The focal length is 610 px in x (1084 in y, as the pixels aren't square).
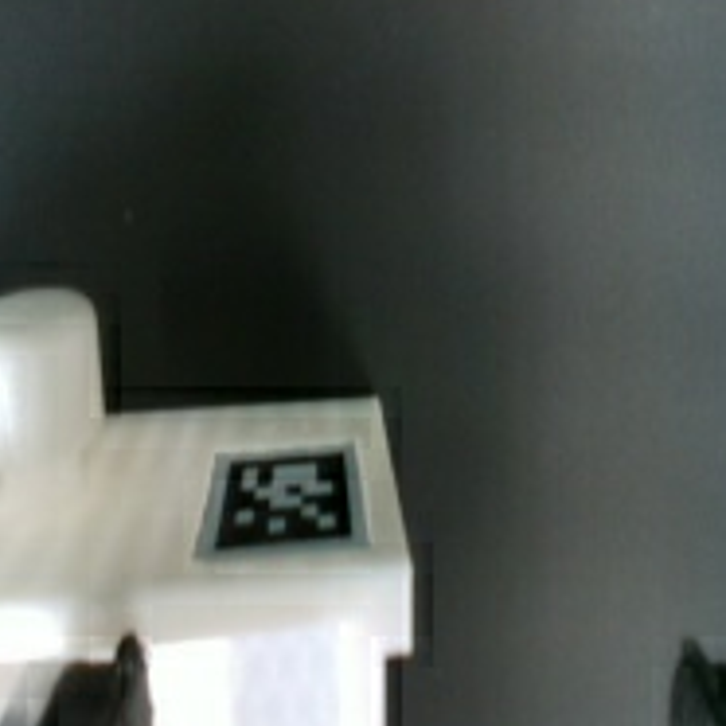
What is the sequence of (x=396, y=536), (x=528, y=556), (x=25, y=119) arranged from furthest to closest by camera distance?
1. (x=528, y=556)
2. (x=25, y=119)
3. (x=396, y=536)

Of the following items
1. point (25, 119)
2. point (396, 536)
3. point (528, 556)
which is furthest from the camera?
point (528, 556)

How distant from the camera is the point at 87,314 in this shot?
0.322 feet

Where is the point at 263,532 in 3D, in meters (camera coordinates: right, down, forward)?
(-0.015, 0.014, 0.093)

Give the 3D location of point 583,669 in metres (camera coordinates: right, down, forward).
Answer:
(0.051, 0.040, 0.142)

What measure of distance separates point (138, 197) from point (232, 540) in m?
0.048

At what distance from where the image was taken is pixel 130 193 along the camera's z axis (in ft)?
0.387

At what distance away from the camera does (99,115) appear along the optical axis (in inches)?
4.54

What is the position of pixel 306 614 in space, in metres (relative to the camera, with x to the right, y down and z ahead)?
(-0.008, 0.020, 0.085)

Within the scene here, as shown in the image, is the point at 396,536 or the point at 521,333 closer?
the point at 396,536

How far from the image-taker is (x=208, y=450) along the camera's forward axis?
0.367ft

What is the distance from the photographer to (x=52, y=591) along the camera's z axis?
3.30 inches

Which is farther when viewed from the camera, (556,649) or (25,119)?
(556,649)

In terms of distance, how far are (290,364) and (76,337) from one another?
0.042 metres

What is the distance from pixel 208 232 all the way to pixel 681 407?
103 mm

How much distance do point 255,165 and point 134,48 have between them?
0.079 ft

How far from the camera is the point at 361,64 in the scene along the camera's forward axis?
0.118 m

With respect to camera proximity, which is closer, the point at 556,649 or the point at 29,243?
the point at 29,243

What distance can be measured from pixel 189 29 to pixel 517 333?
0.073 m

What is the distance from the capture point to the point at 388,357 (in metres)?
0.127

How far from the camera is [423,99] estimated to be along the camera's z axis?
0.393 ft

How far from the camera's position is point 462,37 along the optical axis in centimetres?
11.9

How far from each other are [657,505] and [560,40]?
0.062 meters
